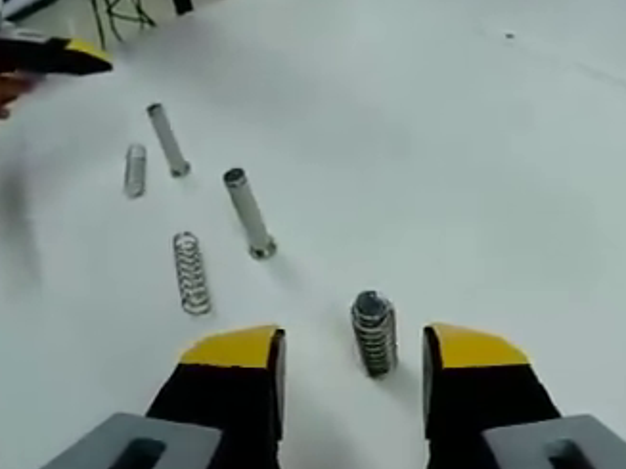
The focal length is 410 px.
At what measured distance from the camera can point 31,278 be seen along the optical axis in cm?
24.8

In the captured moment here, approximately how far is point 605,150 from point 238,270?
0.276 m

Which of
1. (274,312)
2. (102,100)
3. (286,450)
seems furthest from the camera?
(102,100)

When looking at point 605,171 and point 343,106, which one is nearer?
point 605,171

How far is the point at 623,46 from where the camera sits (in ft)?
1.147

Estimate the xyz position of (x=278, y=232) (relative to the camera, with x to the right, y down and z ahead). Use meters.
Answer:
(-0.021, -0.001, 0.248)

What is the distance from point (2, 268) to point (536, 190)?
40.0cm

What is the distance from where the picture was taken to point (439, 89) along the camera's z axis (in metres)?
0.332

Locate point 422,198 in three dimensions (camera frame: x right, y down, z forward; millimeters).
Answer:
(68, -22, 248)

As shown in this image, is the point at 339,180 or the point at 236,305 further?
the point at 339,180

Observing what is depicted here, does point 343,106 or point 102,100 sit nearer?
point 343,106

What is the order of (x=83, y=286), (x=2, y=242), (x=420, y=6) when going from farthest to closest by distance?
(x=420, y=6) > (x=2, y=242) > (x=83, y=286)

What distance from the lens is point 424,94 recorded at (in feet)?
1.077

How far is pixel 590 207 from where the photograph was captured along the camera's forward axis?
0.215 m

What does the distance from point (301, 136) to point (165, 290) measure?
0.159m

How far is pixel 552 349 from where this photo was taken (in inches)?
6.52

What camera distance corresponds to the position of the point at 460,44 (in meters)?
0.389

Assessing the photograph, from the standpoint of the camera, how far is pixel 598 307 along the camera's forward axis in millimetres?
172

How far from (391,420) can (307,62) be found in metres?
0.361

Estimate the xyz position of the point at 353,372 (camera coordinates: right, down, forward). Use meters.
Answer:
(0.018, 0.065, 0.182)

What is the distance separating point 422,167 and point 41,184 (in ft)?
1.130

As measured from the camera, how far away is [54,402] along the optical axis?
0.182 metres
